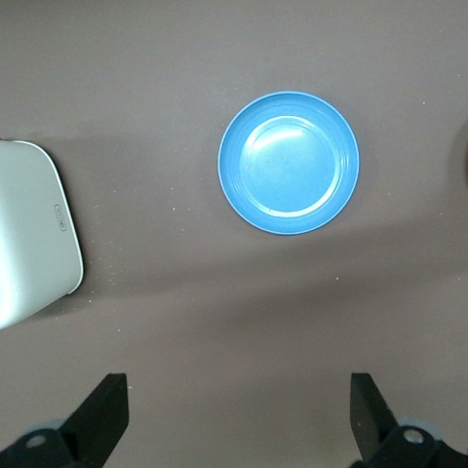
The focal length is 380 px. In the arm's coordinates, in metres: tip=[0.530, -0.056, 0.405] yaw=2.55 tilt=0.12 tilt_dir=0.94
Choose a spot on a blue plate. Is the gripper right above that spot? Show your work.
Blue plate: at (288, 156)
Spot straight below the gripper: (258, 225)
Gap right in the image: about 0.044 m
Gap up in the image: about 0.098 m
Image right, in the arm's axes = (cos(yaw), sin(yaw)) = (cos(2.55), sin(2.55)) = (-0.830, 0.558)
Image up, in the arm's axes = (-sin(yaw), cos(yaw)) = (-0.558, -0.830)
Move = gap right * image right + gap up * image up = 0.044 * (-0.830, 0.558) + 0.098 * (-0.558, -0.830) = (-0.091, -0.057) m
Goal = tip + move = (0.530, -0.056) + (-0.091, -0.057) = (0.439, -0.113) m
Length of the move = sqrt((-0.091)^2 + (-0.057)^2) = 0.107 m
Lined up (within 0.02 m)? 0.107 >= 0.02, so no
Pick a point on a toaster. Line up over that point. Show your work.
Toaster: at (15, 253)
Spot straight below the gripper: (258, 225)
Gap right in the image: about -0.272 m
Gap up in the image: about -0.003 m
Image right, in the arm's axes = (cos(yaw), sin(yaw)) = (cos(2.55), sin(2.55)) = (-0.830, 0.558)
Image up, in the arm's axes = (-sin(yaw), cos(yaw)) = (-0.558, -0.830)
Move = gap right * image right + gap up * image up = -0.272 * (-0.830, 0.558) + (-0.003) * (-0.558, -0.830) = (0.227, -0.149) m
Goal = tip + move = (0.530, -0.056) + (0.227, -0.149) = (0.757, -0.205) m
Length of the move = sqrt(0.227^2 + (-0.149)^2) = 0.272 m
Lined up before the move (within 0.02 m)? 0.272 >= 0.02, so no
